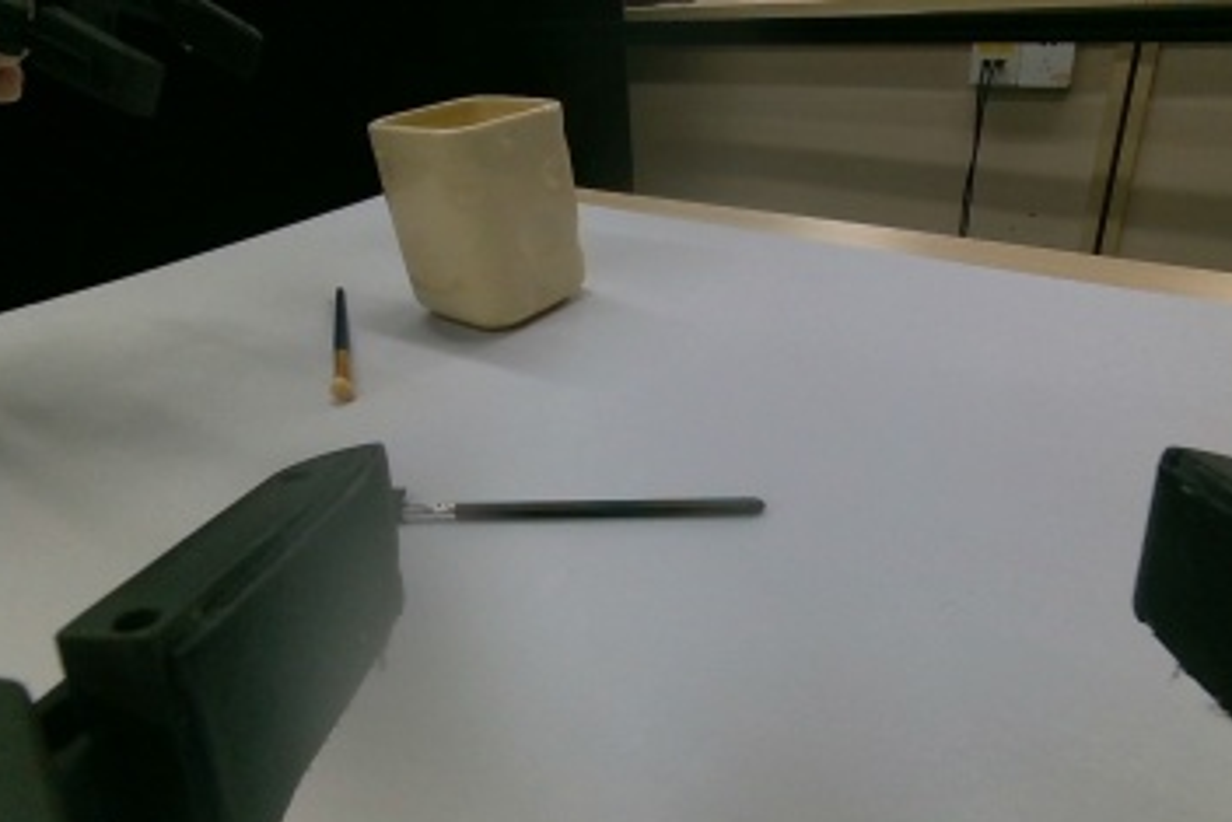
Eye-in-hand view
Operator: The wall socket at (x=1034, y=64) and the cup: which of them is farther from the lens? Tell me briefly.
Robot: That's the wall socket.
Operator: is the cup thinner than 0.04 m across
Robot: No.
